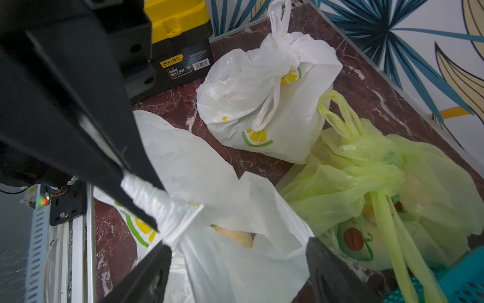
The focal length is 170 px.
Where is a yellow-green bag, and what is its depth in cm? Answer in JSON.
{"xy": [387, 200], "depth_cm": 19.3}
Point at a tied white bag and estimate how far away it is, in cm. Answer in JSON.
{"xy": [261, 90], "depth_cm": 29.9}
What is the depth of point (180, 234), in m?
0.072
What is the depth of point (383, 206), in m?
0.191
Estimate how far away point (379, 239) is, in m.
0.211
